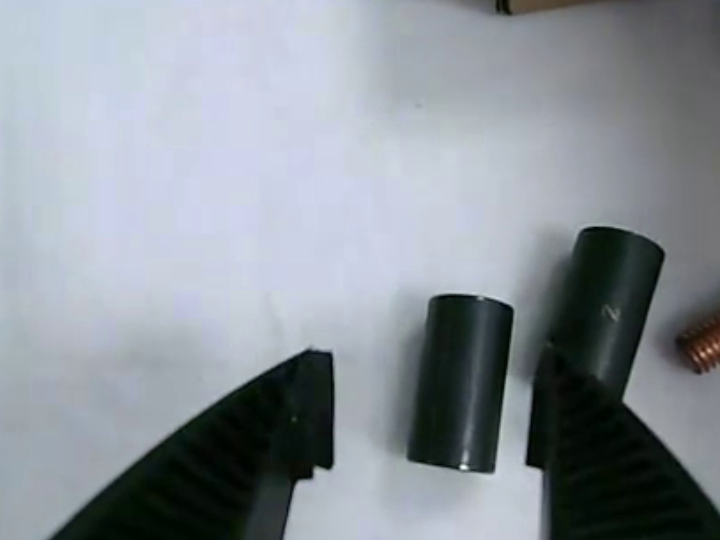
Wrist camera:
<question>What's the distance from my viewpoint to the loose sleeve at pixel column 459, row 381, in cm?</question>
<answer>15.5 cm</answer>
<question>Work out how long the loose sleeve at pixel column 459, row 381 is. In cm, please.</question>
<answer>3.3 cm</answer>
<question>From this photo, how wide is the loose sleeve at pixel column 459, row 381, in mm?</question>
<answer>17 mm</answer>
